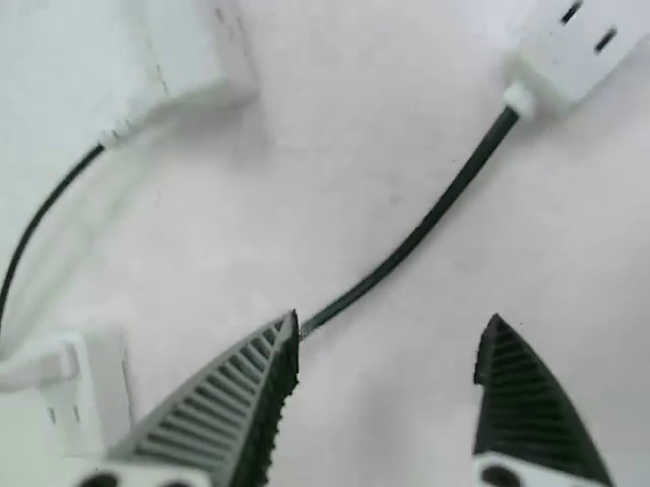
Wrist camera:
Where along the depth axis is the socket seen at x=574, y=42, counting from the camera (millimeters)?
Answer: 143mm.
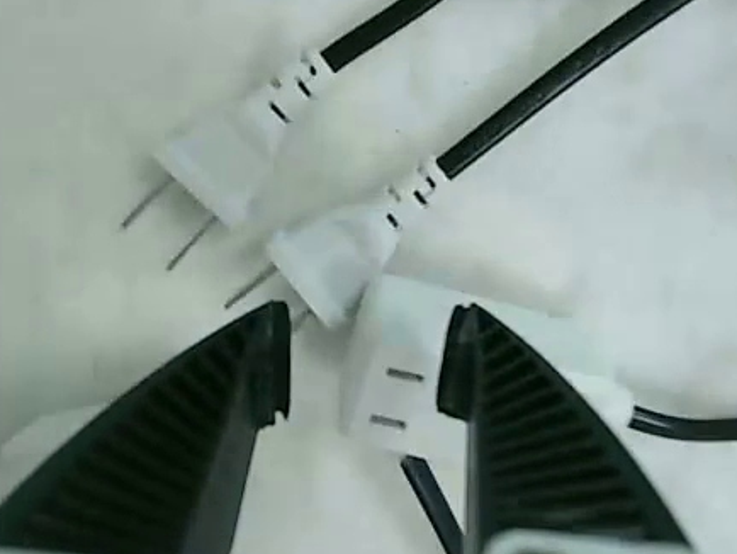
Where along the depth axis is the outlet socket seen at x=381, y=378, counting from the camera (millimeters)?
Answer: 151mm.
